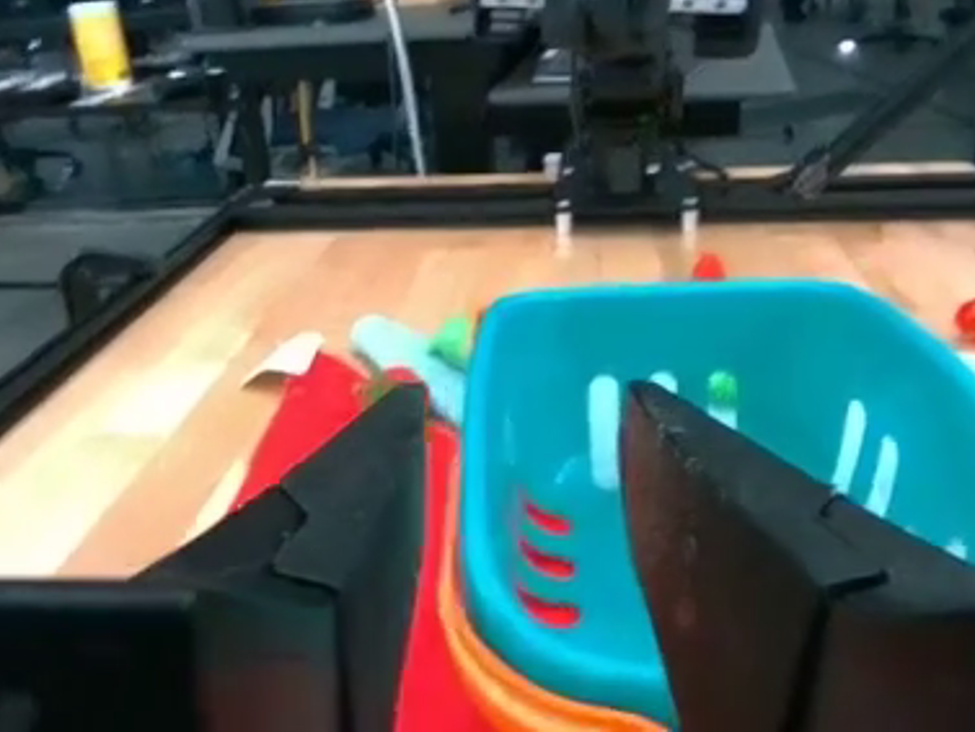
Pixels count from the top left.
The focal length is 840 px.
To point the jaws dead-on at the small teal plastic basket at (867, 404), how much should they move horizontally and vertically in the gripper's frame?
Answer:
right by 15.1 cm, down by 10.3 cm
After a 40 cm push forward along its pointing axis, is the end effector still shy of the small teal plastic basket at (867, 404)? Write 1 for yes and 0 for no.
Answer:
0
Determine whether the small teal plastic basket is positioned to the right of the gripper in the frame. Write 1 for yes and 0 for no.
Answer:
1
